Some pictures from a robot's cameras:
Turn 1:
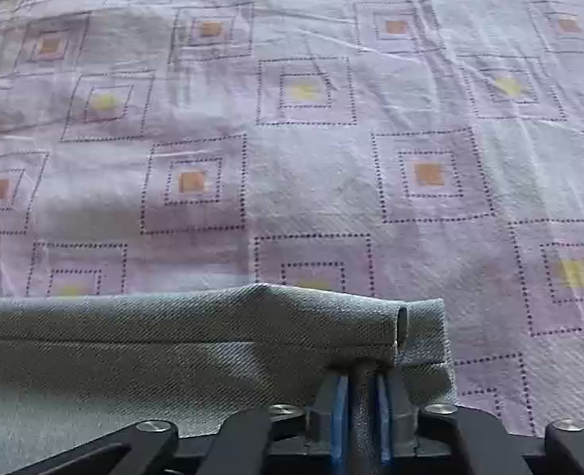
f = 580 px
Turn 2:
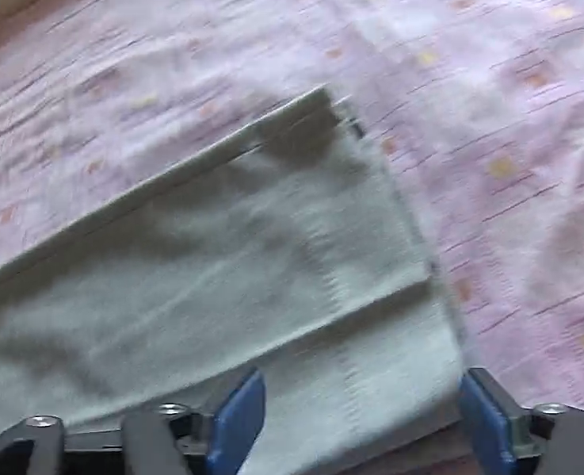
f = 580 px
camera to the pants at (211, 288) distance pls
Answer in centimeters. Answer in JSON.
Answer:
{"answer_cm": 26.1}
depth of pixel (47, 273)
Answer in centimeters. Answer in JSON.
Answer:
{"answer_cm": 30.3}
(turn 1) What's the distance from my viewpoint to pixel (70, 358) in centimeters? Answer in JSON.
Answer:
{"answer_cm": 15.0}
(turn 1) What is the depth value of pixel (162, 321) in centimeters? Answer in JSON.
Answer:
{"answer_cm": 14.6}
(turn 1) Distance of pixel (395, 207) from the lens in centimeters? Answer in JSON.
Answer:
{"answer_cm": 19.1}
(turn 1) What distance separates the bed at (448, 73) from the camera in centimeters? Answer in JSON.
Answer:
{"answer_cm": 22.5}
